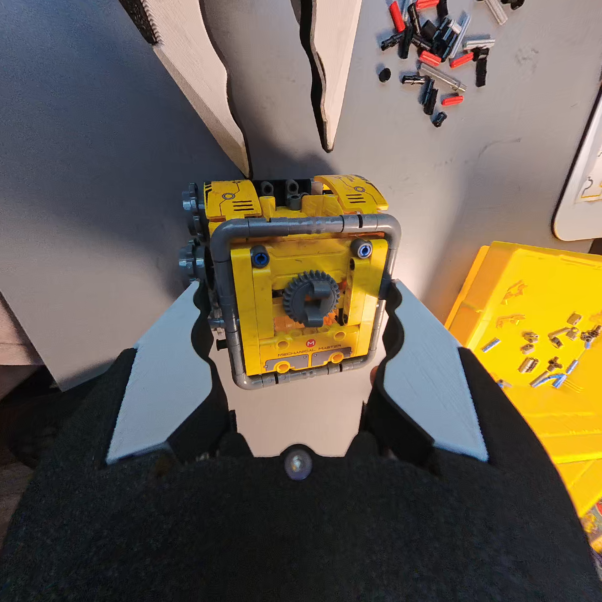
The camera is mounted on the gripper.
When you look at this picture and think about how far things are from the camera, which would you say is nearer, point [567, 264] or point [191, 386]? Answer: point [191, 386]
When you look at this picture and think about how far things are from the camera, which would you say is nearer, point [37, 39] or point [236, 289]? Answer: point [236, 289]
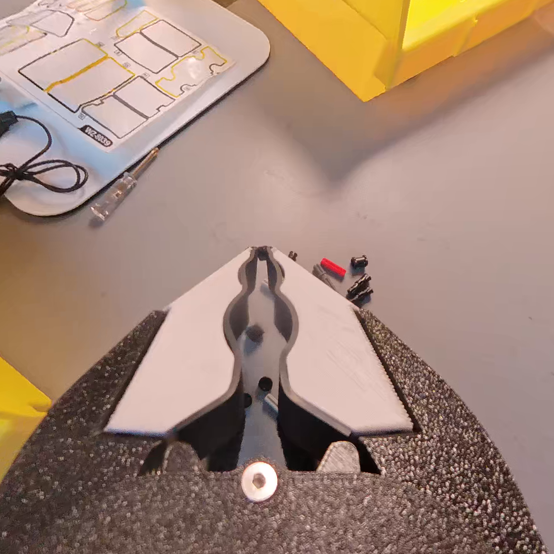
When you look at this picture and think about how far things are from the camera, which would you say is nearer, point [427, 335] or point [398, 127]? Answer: point [427, 335]
